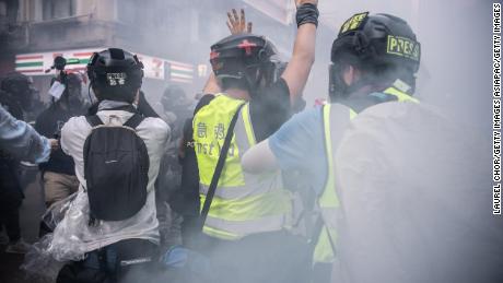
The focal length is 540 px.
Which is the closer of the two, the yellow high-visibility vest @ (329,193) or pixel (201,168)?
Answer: The yellow high-visibility vest @ (329,193) is the nearer one.
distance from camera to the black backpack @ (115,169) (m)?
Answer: Looks like 2.299 m.
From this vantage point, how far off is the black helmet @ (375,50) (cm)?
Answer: About 179.0 cm.
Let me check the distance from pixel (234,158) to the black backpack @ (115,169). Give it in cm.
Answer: roughly 52.0 cm
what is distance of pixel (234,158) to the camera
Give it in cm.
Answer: The camera is 220.0 cm from pixel (234,158).
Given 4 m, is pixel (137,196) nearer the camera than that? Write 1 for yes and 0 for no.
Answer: 1
